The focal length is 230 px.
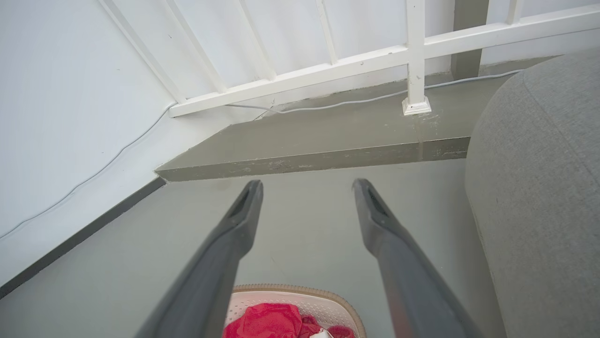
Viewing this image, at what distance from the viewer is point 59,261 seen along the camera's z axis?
0.89m

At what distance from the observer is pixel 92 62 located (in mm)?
689

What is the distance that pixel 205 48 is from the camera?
35.77 inches

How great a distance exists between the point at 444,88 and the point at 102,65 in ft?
3.53

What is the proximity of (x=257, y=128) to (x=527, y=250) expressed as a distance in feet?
2.74

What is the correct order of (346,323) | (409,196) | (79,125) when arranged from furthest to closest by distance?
1. (79,125)
2. (409,196)
3. (346,323)

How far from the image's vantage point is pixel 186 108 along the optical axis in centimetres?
84.5

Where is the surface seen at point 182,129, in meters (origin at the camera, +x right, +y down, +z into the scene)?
(-0.485, -0.157, 0.936)

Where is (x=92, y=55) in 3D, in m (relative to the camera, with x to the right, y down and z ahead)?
(-0.647, -0.352, 0.681)

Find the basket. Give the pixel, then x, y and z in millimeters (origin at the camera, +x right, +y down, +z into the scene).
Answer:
(300, 293), at (0, 208, 377)

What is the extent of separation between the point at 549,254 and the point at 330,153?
51.4 centimetres

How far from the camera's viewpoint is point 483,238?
0.34m

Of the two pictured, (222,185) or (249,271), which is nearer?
(249,271)

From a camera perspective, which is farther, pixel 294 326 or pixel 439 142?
pixel 439 142

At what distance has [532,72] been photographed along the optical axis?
0.27 meters

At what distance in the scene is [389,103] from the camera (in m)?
0.73

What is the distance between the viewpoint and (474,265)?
0.42 meters

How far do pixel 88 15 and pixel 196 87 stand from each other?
35.7 cm
